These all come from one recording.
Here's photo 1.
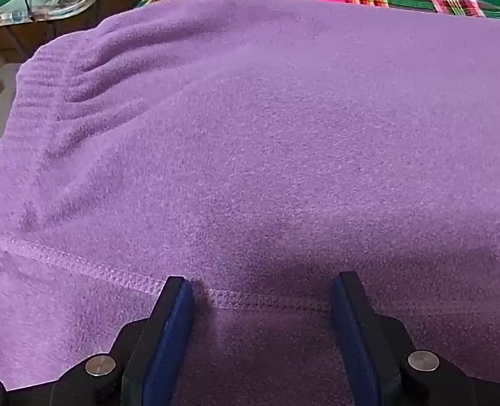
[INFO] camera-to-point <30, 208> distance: 14.3 cm
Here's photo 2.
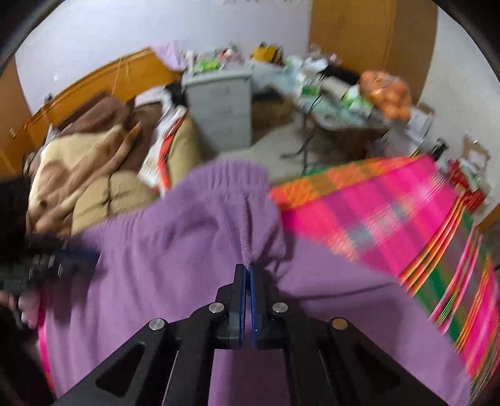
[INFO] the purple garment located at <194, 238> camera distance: 15.5 cm
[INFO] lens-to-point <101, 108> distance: 59.1 cm
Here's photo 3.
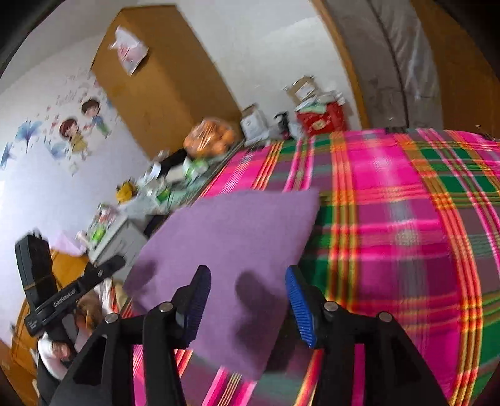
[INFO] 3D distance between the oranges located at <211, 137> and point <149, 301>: 92.1 cm
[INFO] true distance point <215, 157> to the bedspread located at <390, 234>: 94.0 cm
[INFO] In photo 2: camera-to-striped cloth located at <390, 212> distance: 18.0 cm
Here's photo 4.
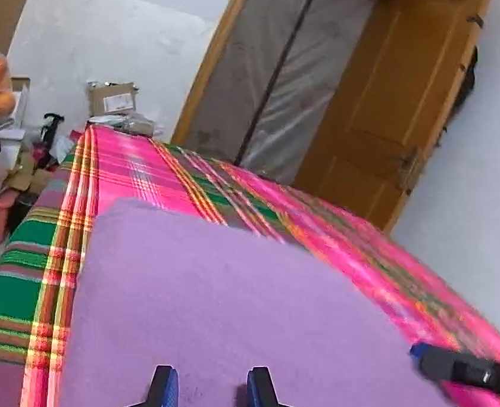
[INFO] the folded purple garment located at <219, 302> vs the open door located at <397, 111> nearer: The folded purple garment
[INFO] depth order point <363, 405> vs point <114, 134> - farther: Point <114, 134>
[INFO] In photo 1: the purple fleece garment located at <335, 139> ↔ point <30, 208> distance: 12.3 cm
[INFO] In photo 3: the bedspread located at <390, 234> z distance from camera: 14.3 cm
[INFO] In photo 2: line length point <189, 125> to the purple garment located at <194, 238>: 93.9 cm
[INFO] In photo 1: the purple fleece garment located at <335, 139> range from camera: 15.5 cm
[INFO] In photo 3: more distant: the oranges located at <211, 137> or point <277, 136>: Point <277, 136>
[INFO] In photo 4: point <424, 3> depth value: 154.0 cm
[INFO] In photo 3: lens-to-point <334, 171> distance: 24.9 cm
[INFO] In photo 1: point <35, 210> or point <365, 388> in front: Point <365, 388>
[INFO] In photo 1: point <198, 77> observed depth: 18.5 cm
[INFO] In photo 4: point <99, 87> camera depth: 155.3 cm
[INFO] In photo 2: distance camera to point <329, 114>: 56.4 cm
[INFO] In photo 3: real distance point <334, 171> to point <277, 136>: 132.9 cm
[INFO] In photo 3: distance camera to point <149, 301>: 17.7 cm
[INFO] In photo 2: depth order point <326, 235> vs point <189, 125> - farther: Point <189, 125>
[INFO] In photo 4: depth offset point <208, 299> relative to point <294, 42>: -193.3 cm
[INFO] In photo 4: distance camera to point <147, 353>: 12.0 cm
